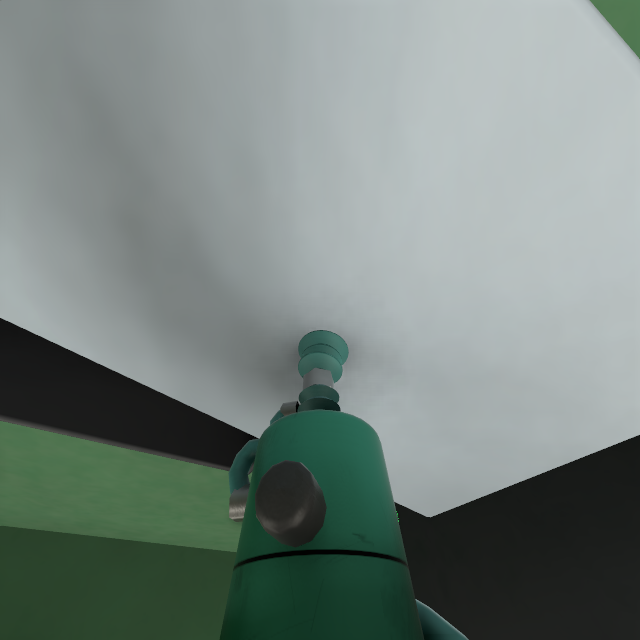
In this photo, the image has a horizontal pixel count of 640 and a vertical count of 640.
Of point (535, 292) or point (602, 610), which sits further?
point (602, 610)

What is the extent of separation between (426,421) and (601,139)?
0.422 ft

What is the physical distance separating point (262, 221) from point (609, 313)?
13.7 cm

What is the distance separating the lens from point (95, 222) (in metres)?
0.099

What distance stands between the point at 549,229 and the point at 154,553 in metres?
1.431

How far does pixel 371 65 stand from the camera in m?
0.066

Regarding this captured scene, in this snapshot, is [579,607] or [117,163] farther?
[579,607]

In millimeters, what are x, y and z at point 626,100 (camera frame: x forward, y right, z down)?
(64, 81, -58)

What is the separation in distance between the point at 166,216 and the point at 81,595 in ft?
4.436

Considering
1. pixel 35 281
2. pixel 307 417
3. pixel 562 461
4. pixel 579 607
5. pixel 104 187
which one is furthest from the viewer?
pixel 579 607

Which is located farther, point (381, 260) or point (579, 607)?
point (579, 607)

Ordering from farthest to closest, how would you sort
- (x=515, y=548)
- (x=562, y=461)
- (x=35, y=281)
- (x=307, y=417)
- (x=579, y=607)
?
(x=515, y=548) > (x=579, y=607) > (x=562, y=461) > (x=35, y=281) > (x=307, y=417)

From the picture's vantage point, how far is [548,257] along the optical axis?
0.085m

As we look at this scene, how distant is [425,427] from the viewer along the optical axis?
0.138 m

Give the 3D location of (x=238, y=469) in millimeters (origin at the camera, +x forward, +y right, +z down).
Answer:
(77, -26, 48)

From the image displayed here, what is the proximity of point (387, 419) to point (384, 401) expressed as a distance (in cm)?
1.5

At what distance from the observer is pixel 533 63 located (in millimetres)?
62

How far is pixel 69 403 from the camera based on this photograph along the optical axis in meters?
0.200

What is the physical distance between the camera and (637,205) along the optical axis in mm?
75

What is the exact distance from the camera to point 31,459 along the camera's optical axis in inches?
15.52

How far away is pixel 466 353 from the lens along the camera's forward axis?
109mm

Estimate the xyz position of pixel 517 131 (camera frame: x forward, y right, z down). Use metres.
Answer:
(0.069, 0.057, -0.054)

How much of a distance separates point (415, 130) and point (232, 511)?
123 millimetres
